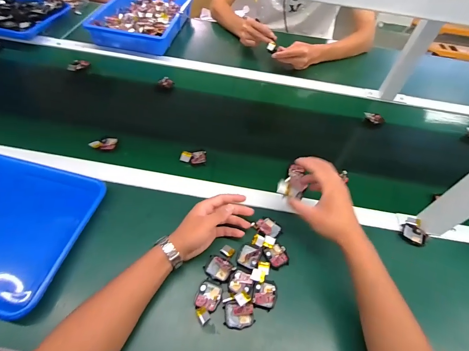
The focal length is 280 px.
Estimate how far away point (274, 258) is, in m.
0.49
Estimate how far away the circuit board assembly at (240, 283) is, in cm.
46.1
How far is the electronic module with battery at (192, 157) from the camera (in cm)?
61.7
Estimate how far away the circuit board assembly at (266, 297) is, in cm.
45.8
